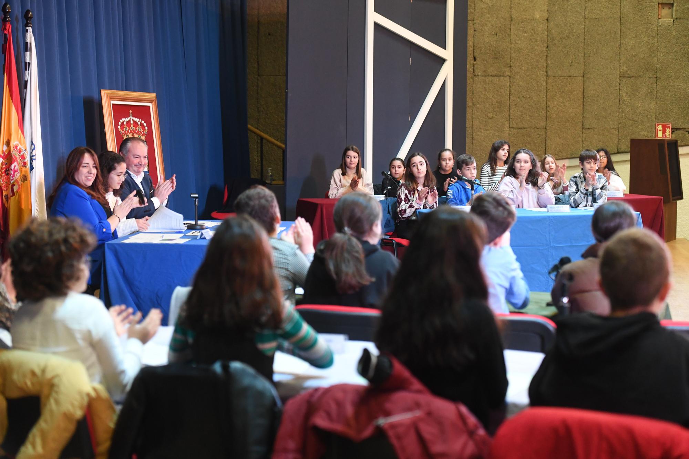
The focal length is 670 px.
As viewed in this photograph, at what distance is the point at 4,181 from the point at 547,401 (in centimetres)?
380

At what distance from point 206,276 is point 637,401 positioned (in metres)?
0.97

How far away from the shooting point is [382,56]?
7.42m

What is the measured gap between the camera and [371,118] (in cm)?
735

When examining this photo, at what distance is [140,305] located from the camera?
3.85 m

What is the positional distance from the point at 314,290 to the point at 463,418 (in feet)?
3.47

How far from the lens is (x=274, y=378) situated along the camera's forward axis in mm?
1747

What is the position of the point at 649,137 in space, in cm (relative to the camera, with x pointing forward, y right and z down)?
(892, 407, -122)

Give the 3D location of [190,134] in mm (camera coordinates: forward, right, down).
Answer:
(7191, -1655, -1023)

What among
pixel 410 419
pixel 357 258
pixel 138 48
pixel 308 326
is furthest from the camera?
pixel 138 48

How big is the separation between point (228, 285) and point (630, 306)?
0.88 meters

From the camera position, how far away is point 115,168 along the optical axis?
430 centimetres

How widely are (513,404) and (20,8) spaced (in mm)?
4470

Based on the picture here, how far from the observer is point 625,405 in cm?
134

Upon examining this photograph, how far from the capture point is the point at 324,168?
7145 mm

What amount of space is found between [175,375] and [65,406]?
0.28m

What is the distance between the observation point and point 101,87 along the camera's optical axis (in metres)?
5.61

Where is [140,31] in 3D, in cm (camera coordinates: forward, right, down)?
(625, -191, -185)

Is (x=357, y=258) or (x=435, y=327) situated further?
(x=357, y=258)

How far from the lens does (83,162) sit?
3.77 meters

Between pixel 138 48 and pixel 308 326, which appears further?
pixel 138 48

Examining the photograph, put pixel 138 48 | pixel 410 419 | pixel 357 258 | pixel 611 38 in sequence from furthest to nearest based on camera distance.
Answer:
pixel 611 38, pixel 138 48, pixel 357 258, pixel 410 419

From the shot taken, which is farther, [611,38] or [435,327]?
[611,38]
